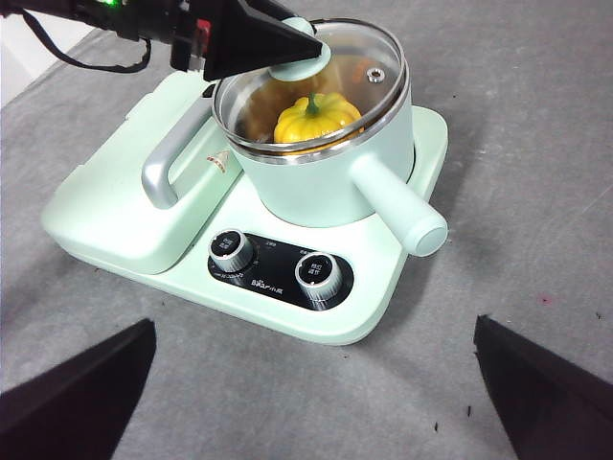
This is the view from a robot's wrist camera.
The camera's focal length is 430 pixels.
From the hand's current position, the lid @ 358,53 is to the right.
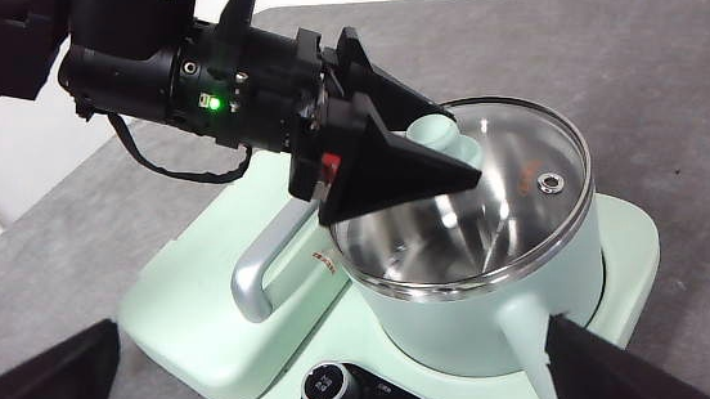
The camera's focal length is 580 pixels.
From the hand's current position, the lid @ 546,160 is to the right.
